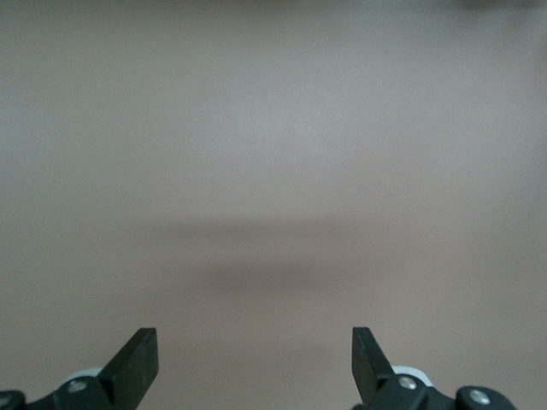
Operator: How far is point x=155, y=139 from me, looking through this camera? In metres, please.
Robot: About 0.533 m.
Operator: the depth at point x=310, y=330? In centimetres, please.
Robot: About 58.0 cm.
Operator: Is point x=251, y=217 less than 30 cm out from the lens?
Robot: No.
